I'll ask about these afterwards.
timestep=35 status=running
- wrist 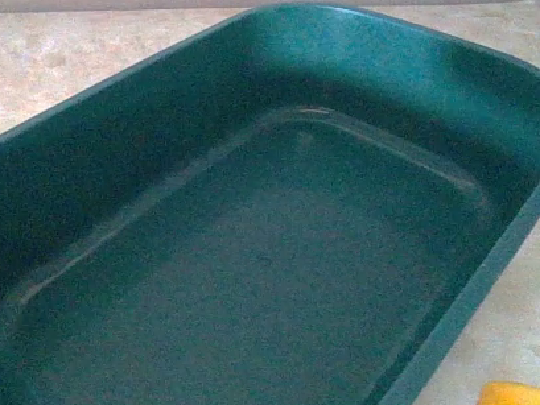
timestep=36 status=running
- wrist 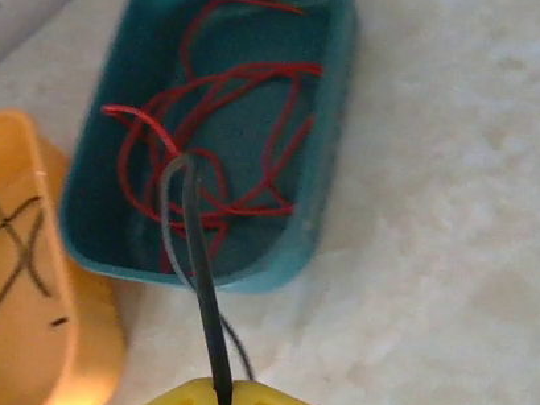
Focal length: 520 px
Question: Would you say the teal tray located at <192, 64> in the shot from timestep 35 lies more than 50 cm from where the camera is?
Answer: No

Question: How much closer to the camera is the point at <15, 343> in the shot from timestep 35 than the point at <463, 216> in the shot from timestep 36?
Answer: 9.8 cm

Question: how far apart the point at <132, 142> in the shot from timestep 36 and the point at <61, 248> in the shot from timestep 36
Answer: About 9.4 cm

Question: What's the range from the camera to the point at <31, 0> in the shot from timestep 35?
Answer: About 42.4 cm

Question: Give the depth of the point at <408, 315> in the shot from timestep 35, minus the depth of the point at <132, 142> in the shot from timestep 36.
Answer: -14.6 cm

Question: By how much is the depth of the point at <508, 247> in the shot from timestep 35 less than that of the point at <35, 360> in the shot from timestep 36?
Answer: 19.7 cm

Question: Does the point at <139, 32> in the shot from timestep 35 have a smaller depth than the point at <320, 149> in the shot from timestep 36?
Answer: No

